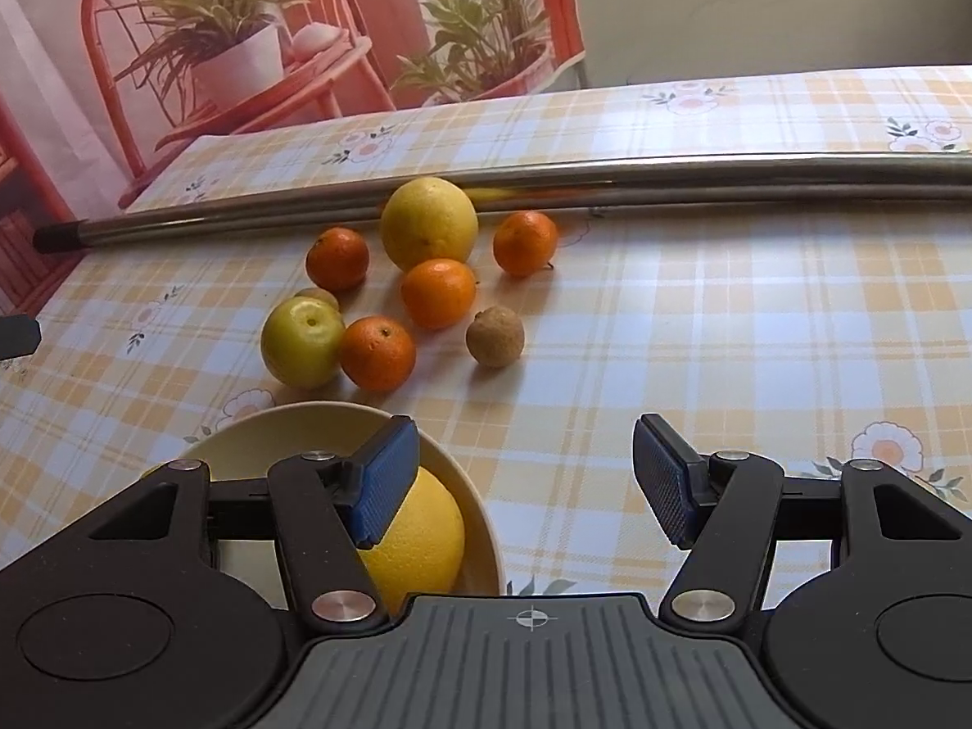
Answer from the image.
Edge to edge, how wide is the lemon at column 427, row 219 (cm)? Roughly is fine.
5 cm
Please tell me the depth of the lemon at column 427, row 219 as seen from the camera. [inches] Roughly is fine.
13 in
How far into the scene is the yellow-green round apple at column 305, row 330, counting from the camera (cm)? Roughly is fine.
29 cm
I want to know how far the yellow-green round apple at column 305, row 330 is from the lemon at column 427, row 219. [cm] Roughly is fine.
9 cm
